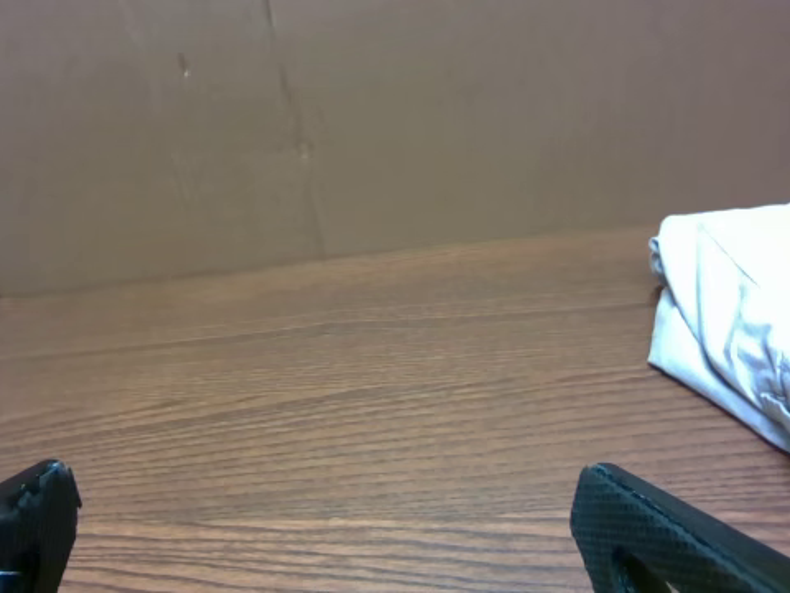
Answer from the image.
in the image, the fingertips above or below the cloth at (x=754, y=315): below
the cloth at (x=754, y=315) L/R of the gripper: right
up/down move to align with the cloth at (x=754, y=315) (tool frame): 7 cm down
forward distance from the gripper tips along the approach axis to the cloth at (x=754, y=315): 21 cm
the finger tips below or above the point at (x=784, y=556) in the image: above
